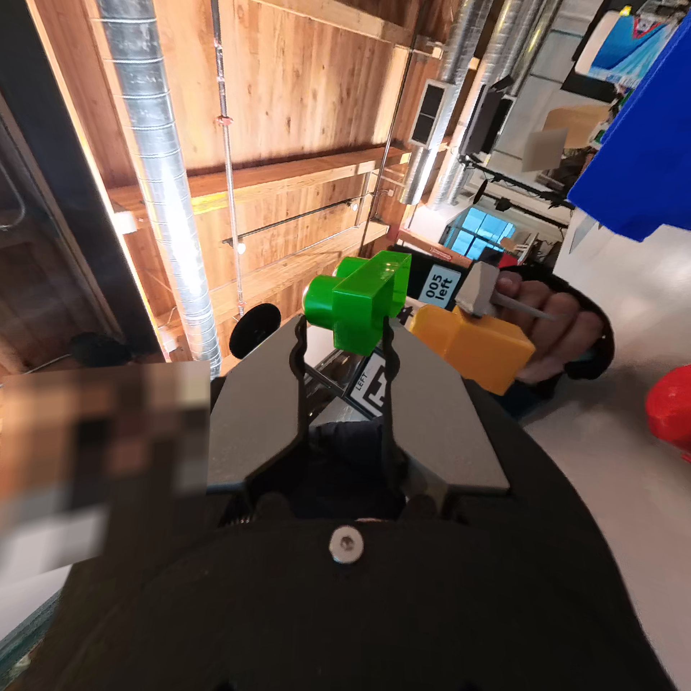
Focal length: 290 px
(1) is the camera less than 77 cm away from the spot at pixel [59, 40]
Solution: nope
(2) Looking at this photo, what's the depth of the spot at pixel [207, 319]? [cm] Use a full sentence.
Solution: The spot at pixel [207, 319] lies at roughly 242.0 cm from the camera.
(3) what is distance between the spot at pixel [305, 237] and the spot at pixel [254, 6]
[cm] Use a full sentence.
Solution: A straight line from the spot at pixel [305, 237] to the spot at pixel [254, 6] would be 227.3 cm long.
